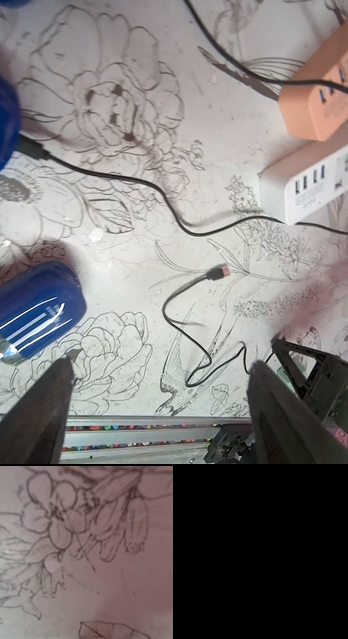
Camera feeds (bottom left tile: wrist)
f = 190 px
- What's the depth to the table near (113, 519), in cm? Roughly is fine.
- Estimated at 6 centimeters.
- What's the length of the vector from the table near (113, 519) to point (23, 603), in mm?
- 49 millimeters or so.
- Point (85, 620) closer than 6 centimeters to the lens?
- Nope.
